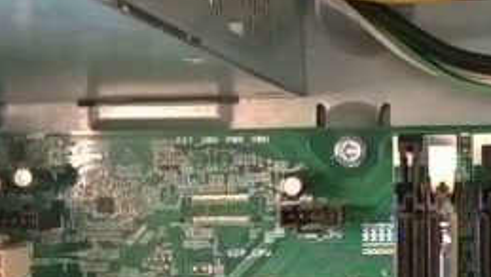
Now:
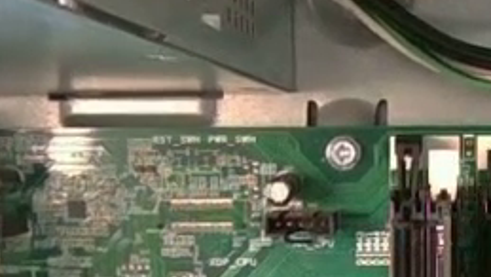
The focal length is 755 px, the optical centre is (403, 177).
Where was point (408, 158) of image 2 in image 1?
[410, 155]
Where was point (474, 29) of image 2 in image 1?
[469, 37]
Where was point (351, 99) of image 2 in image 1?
[357, 102]
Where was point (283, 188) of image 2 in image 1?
[295, 183]
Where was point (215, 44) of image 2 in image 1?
[239, 49]
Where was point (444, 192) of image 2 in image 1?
[443, 185]
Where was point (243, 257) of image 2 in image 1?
[259, 248]
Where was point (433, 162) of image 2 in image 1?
[432, 157]
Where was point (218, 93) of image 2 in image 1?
[235, 99]
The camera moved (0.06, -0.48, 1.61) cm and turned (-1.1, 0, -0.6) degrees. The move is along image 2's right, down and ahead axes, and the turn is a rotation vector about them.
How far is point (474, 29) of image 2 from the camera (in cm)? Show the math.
In image 1: (469, 37)
Lens distortion: small
Corrected for the turn = (469, 37) rotated by (1.1, 0, 0.6) degrees = (471, 23)
Disparity in y = 23 - 29 = -6 px, too small to triangulate
Estimated depth: about 18.4 cm
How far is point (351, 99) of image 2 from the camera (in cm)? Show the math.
In image 1: (357, 102)
Lens distortion: small
Corrected for the turn = (357, 102) rotated by (1.1, 0, 0.6) degrees = (358, 87)
Disparity in y = 87 - 99 = -12 px
Pixels from centre = 87 - 177 = -90 px
Depth = (focal length * move down - pixels from centre * move ahead) / disparity = (755 * (-0.48) - (-90) * 1.61) / (-12) = (-362.4 - (-144.9)) / (-12) = -217.5 / (-12) = 18.1 cm
